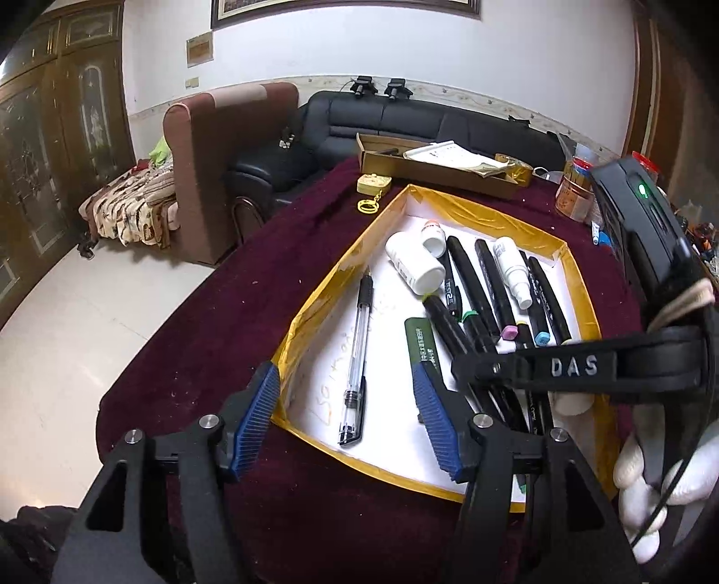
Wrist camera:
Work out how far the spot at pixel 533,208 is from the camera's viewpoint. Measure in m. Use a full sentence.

Seen from the camera, the spot at pixel 533,208 lies at a depth of 0.435 m.

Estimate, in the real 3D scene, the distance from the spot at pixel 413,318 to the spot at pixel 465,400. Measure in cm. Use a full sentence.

The real-world distance between the spot at pixel 413,318 and the spot at pixel 465,400 is approximately 11.8 cm.

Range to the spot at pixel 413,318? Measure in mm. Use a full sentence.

Looking through the camera, the spot at pixel 413,318 is about 199 mm away.

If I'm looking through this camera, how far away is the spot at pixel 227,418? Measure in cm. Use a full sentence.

The camera sees the spot at pixel 227,418 at a depth of 7.5 cm.

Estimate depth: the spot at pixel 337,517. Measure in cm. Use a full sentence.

The camera is separated from the spot at pixel 337,517 by 10.8 cm.

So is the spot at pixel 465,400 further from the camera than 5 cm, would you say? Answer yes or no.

yes

